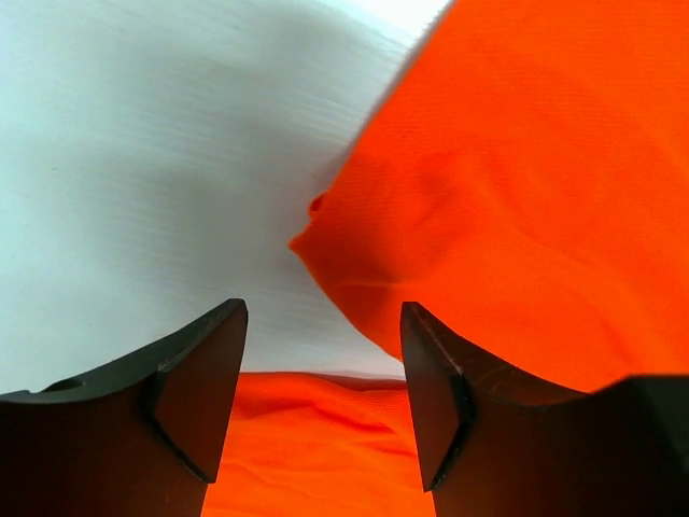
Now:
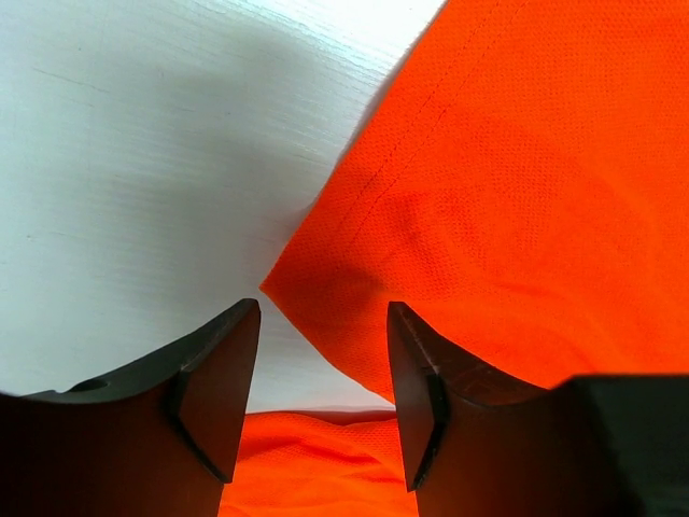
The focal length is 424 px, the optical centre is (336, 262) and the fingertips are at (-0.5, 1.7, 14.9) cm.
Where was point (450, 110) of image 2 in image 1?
[498, 57]
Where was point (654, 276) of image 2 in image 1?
out of view
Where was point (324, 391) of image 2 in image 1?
[343, 354]
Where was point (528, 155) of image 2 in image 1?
[578, 113]
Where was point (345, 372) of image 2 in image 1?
[369, 337]
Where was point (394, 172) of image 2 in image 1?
[427, 132]
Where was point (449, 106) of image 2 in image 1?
[498, 52]
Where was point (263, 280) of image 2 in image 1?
[292, 238]
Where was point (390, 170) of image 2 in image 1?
[423, 131]
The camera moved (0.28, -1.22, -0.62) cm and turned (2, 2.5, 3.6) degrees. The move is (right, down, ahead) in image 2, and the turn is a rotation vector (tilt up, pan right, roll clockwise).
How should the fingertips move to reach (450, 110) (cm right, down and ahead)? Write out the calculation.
Match in image 1: (498, 57)
Lens distortion: small
Corrected for the turn = (498, 57) rotated by (-2, -2.5, -3.6) degrees = (462, 69)
Shift in y = 69 - 110 = -41 px
Pixels from centre = 69 - 262 = -193 px
Depth = (focal length · move down - pixels from centre · move ahead) / shift = (424 · (-1.22) - (-193) · (-0.62)) / (-41) = (-517.28 - 119.66) / (-41) = -636.94 / (-41) = 15.5 cm
Right of the camera = (x - centre x) · depth / focal length = (450 - 336) · 15.5 / 424 = 4.2 cm
Down from the camera = (y - centre y) · depth / focal length = (110 - 262) · 15.5 / 424 = -5.6 cm
From the fingertips = (right, down, depth) - fingertips = (4.2, -5.6, 15.5) - (-0.5, 1.7, 14.9) = (4.7, -7.3, 0.6) cm
Between the fingers? no
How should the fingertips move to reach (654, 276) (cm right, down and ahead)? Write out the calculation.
Match in image 1: out of view, so can't triangulate
Depth by eye ≈ 20.4 cm
Right of the camera ≈ 15.5 cm
Down from the camera ≈ 0.7 cm
From the fingertips = (right, down, depth) - fingertips = (15.5, 0.7, 20.4) - (-0.5, 1.7, 14.9) = (16.0, -1.0, 5.5) cm
Between the fingers? no
